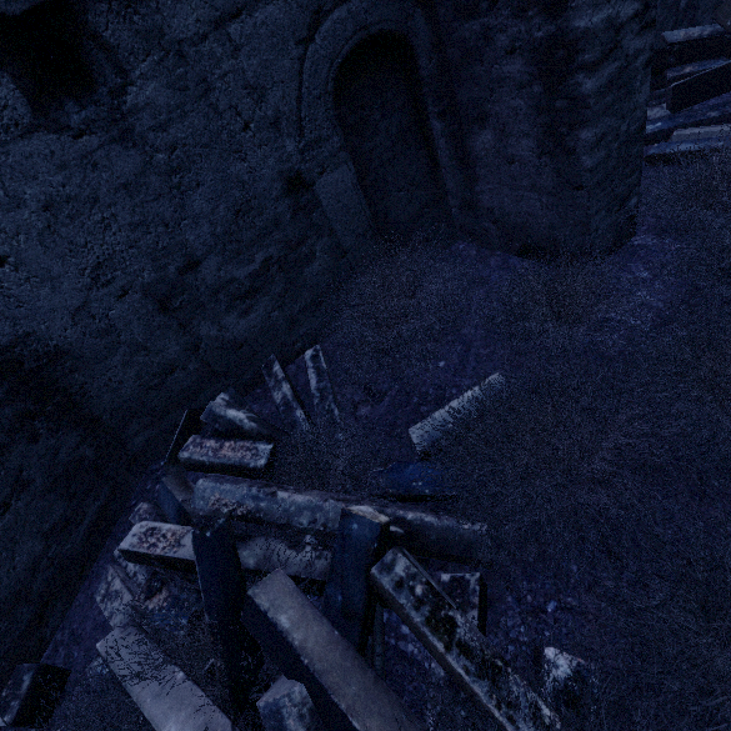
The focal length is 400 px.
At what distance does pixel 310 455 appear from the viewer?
2.75m

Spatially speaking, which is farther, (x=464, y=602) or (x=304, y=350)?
(x=304, y=350)

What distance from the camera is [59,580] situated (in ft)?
8.90

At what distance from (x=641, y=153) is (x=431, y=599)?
3.25 meters

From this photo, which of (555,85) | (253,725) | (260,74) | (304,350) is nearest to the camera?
(253,725)

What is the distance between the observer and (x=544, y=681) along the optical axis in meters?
1.36

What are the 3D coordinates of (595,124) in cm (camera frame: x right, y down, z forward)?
(141, -148, 248)

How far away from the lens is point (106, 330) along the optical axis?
2.87 m

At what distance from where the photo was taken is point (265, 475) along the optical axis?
2.43m

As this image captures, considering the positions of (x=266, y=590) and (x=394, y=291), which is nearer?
(x=266, y=590)

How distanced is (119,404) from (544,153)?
370 cm

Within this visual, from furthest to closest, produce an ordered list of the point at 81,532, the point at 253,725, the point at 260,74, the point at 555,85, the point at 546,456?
the point at 81,532 → the point at 260,74 → the point at 555,85 → the point at 546,456 → the point at 253,725

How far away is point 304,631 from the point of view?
158cm

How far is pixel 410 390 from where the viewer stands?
302 centimetres

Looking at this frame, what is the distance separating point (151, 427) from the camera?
3367 mm

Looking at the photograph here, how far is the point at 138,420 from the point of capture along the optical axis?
3276 millimetres

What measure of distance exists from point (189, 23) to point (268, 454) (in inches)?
106

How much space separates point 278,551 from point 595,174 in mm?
3046

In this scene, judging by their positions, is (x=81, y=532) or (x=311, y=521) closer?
(x=311, y=521)

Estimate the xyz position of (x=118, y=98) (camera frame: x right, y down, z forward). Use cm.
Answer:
(-150, -162, 238)

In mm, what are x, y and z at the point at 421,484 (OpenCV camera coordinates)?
(318, 676, 2293)

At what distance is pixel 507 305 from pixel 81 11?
3.14 meters

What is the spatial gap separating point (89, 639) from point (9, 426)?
1.47 meters
